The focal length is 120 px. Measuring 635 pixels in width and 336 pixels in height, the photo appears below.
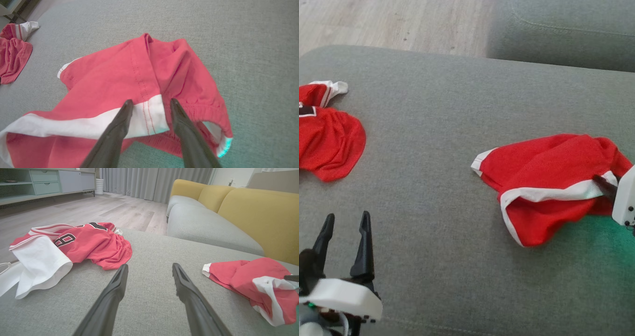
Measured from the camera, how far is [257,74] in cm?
12.6

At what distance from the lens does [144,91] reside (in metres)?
0.114

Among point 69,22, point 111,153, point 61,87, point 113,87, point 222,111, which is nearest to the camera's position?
point 111,153

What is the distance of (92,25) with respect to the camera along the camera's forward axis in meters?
0.244

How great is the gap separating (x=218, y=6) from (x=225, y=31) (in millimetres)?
57

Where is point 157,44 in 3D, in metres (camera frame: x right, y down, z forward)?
(0.009, -0.057, 0.136)

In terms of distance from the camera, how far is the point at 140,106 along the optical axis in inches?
4.39

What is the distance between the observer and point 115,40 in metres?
0.204

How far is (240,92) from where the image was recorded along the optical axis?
0.125 meters

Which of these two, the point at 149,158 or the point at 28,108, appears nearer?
the point at 149,158

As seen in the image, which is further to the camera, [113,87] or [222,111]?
[113,87]

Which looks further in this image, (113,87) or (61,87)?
(61,87)

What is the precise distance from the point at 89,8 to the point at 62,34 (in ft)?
0.312

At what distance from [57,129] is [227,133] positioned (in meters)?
0.160

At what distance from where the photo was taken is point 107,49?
18.1 cm

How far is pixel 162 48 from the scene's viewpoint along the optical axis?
0.135 m

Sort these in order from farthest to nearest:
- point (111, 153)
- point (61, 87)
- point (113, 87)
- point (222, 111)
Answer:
1. point (61, 87)
2. point (113, 87)
3. point (222, 111)
4. point (111, 153)

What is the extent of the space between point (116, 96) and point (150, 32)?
0.127 metres

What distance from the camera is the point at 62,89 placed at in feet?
0.679

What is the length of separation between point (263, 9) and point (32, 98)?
0.435 metres

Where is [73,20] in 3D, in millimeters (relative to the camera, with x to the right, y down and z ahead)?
(-194, -184, 282)

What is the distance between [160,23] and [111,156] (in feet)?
0.663

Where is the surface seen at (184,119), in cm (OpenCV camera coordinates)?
(2.6, 1.9, 8.4)
